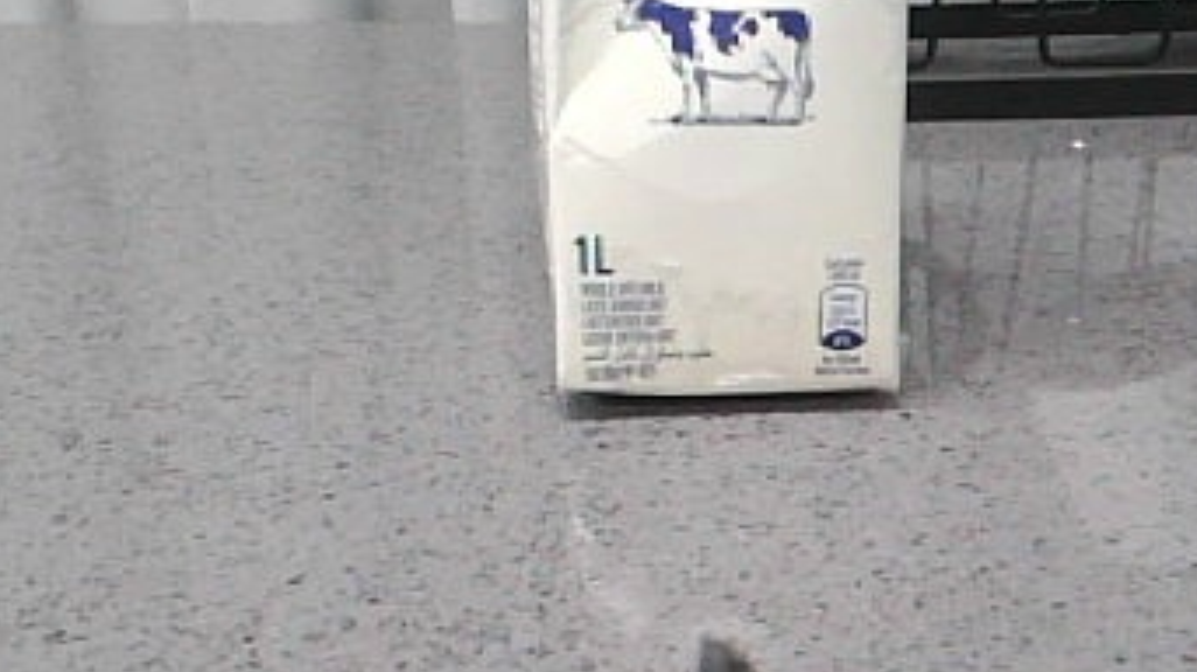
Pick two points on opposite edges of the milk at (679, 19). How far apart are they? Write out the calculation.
True size ~ 7.3 cm
Endpoints: (531, 17), (905, 23)
Size in the image = sqrt((905 - 531)**2 + (23 - 17)**2) = 374 px
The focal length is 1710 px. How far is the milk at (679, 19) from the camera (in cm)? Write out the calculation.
Distance = focal length * true size / size in the image = 1710 * 7.3 / 374 = 33.4 cm
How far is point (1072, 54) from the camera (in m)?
0.676
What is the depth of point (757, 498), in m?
0.336
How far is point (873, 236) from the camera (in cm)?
35.4
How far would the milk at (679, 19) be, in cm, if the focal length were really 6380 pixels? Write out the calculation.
Distance = focal length * true size / size in the image = 6380 * 7.3 / 374 = 124.5 cm
